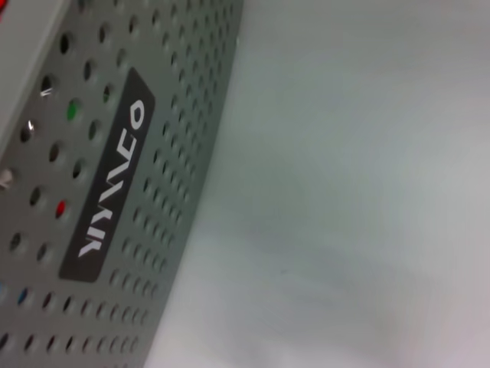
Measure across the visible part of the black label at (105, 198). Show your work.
Real size ≈ 5.7 cm
Opposite edges: (77, 280), (145, 84)
Apparent size = √((145 − 77)² + (280 − 84)²) = 207 px
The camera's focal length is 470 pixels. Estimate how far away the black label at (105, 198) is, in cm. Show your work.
Distance from the camera = focal length × real size / apparent size = 470 × 5.7 / 207 = 12.9 cm
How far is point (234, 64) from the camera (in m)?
0.249
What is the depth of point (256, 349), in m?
0.203
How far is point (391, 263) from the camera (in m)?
0.208
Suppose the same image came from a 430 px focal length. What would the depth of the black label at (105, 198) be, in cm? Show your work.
Distance from the camera = focal length × real size / apparent size = 430 × 5.7 / 207 = 11.8 cm
